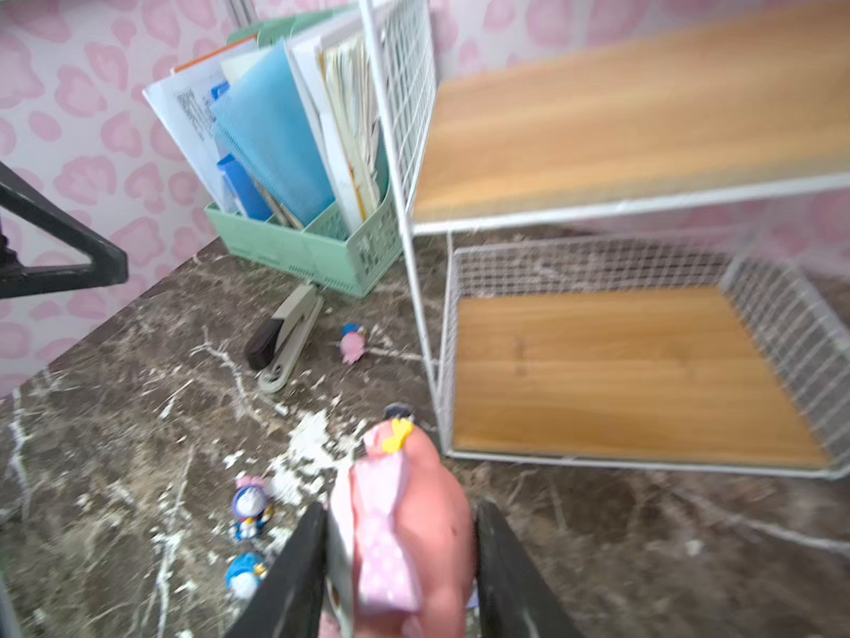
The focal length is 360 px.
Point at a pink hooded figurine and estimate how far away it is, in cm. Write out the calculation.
Location: (351, 344)
Opposite edges: (351, 323), (352, 363)
Apparent size = sqrt((352 - 351)^2 + (363 - 323)^2) = 40 px
Physical size: about 4.8 cm
Distance from the camera = focal length * physical size / apparent size = 360 * 4.8 / 40 = 43.2 cm
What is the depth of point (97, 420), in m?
0.470
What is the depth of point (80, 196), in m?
0.579
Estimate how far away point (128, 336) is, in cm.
57.1
